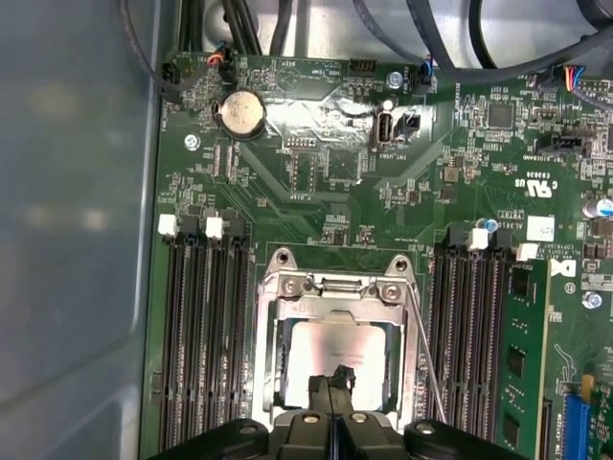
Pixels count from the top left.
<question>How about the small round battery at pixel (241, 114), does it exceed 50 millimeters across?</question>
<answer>No.</answer>
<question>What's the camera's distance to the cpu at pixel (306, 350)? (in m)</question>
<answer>Approximately 0.173 meters.</answer>
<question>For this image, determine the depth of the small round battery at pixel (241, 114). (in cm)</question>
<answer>Approximately 17.6 centimeters.</answer>
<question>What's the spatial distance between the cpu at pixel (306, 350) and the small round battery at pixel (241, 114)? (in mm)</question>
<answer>Approximately 113 millimeters.</answer>
